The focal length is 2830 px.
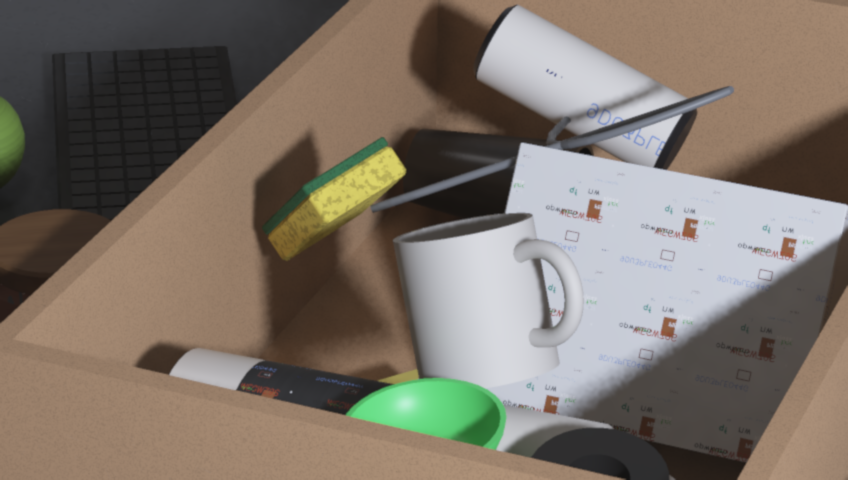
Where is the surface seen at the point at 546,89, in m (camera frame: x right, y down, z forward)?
(0.075, -0.092, 1.732)

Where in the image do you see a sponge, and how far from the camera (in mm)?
(333, 198), 1595 mm

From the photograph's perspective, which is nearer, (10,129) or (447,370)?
(447,370)

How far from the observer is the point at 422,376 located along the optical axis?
148.2cm

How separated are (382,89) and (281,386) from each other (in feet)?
1.322

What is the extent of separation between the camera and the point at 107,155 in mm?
1948

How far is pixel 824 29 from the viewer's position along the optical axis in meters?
1.816

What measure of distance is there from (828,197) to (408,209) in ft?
0.920

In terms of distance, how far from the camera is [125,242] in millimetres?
1529

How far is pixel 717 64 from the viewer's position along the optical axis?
185.6cm

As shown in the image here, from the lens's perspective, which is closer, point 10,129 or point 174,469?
point 174,469

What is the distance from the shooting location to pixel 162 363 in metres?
1.605

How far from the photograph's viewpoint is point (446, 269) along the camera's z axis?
145.3 cm

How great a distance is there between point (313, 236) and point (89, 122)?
0.415 meters

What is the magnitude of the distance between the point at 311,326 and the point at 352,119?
0.455 feet

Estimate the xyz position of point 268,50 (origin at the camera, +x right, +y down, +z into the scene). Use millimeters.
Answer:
(-117, -143, 2140)

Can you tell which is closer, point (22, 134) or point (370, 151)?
point (370, 151)

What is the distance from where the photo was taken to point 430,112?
1.945 metres
